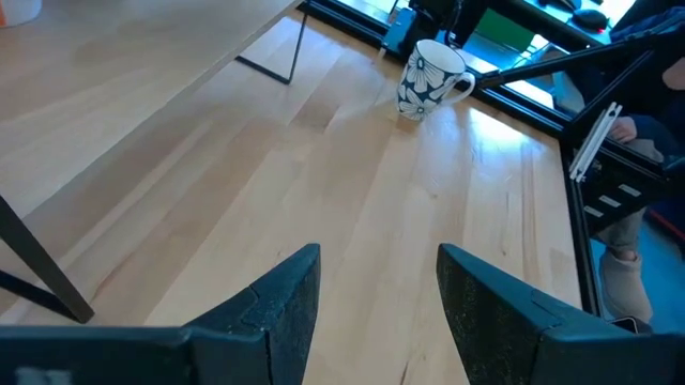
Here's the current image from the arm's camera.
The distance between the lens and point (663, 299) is 192.5 cm.
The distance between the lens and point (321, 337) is 33.9 cm.
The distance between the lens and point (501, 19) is 113.6 cm.
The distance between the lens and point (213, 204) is 38.5 cm.
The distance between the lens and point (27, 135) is 20.6 cm.
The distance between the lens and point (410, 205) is 48.1 cm.
